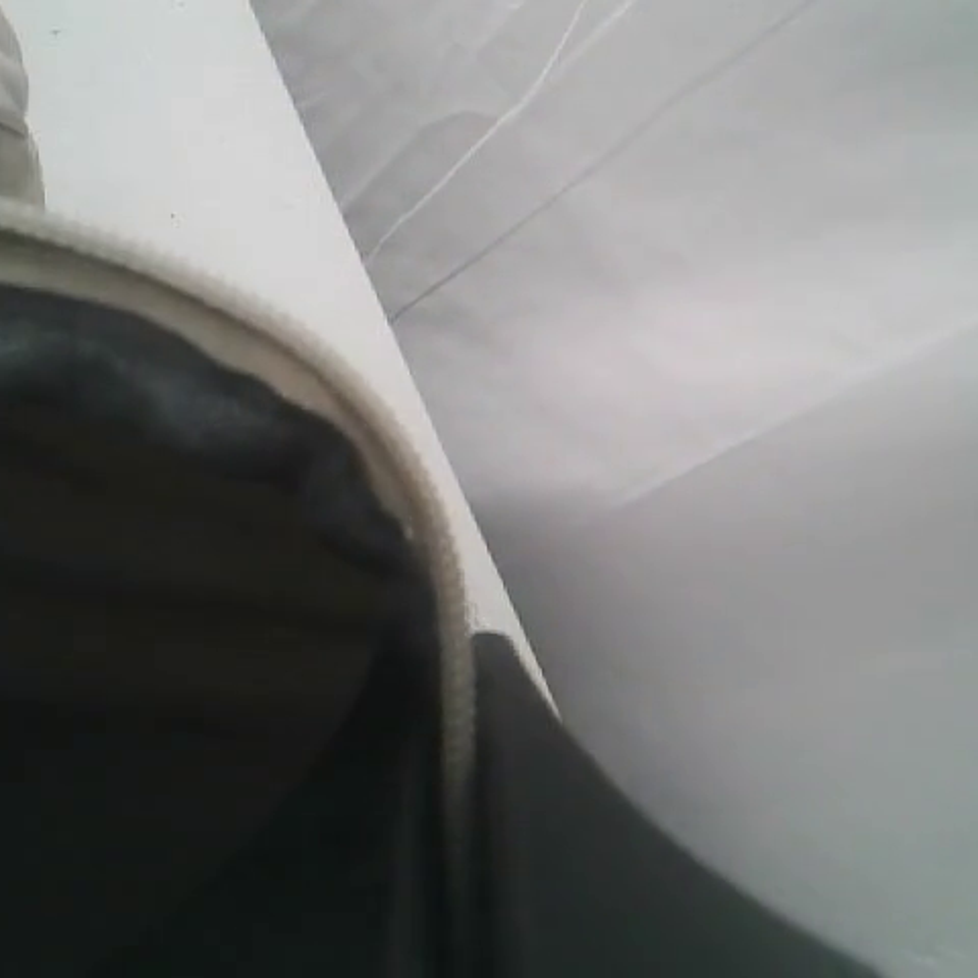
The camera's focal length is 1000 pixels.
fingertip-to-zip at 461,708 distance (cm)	2
